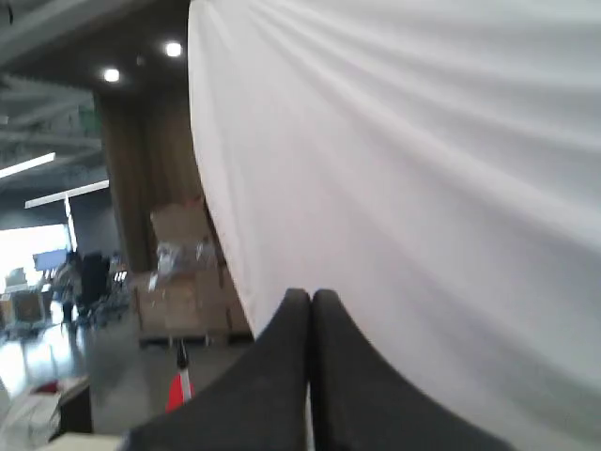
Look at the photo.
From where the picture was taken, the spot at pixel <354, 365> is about 3 inches away.
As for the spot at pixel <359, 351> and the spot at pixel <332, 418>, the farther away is the spot at pixel <359, 351>.
